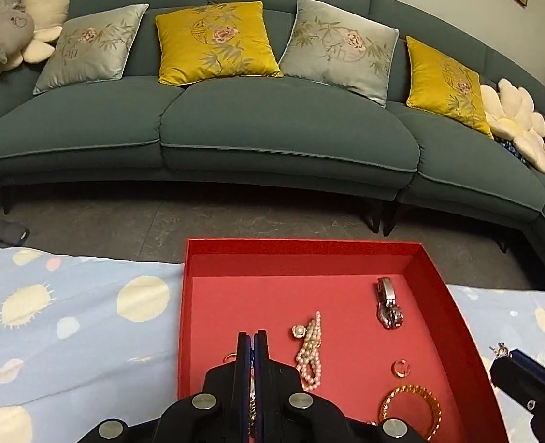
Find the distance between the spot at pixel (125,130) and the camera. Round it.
69 centimeters

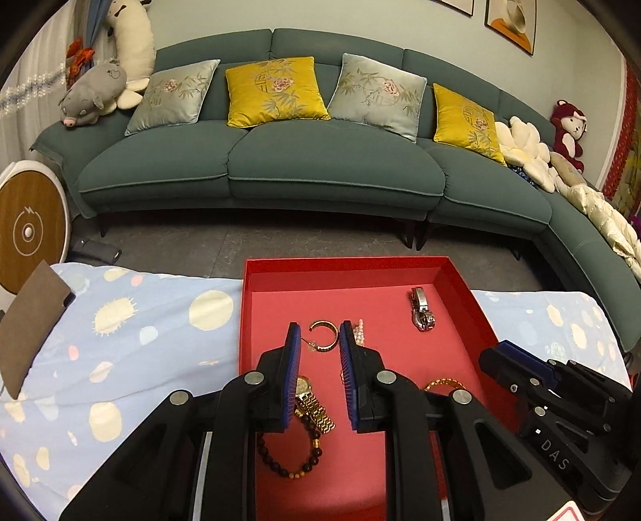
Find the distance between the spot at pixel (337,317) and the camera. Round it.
26 centimeters

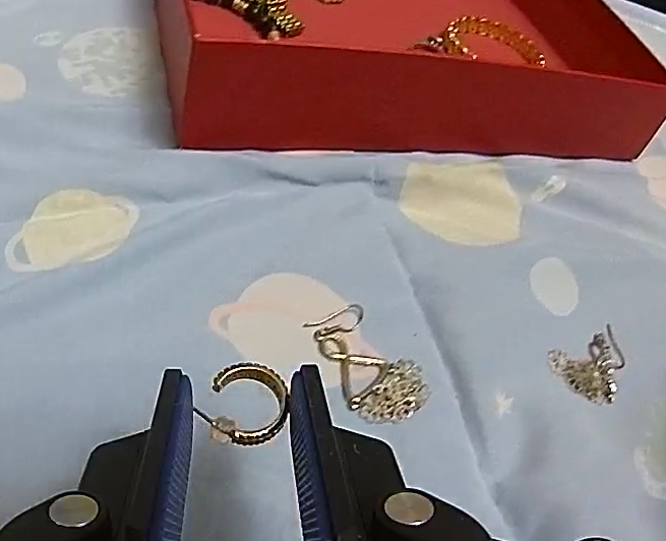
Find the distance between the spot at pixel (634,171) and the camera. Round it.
30 centimeters

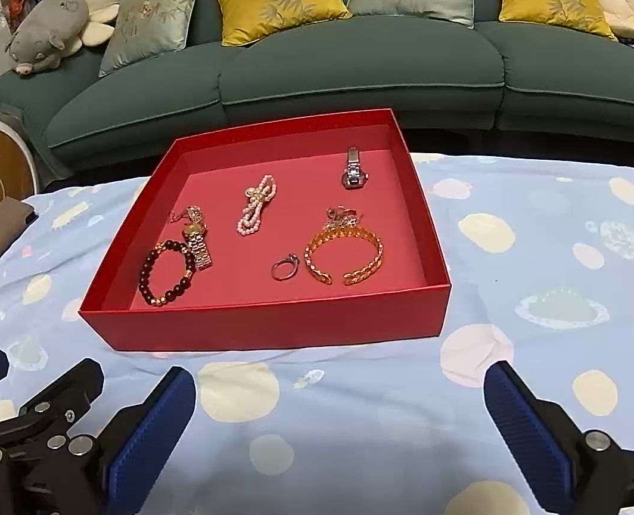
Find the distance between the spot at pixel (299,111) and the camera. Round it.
84 centimeters

